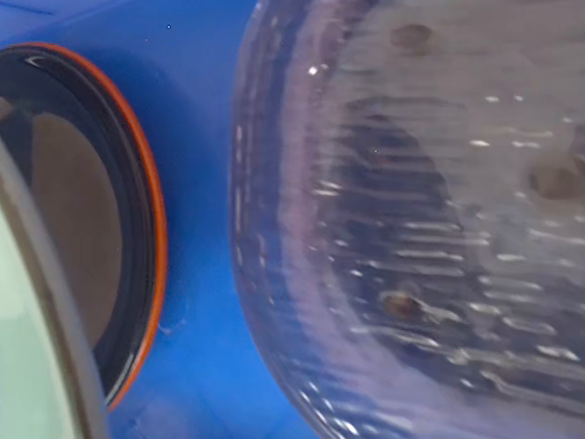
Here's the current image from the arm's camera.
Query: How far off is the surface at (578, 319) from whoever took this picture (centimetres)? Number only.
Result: 15.3
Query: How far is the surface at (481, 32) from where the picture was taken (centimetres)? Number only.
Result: 15.2
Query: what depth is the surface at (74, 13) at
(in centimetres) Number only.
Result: 22.0
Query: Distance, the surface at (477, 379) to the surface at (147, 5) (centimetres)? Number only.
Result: 15.1
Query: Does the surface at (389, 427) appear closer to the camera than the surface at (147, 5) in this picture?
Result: Yes
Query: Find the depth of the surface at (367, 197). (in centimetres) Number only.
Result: 16.4
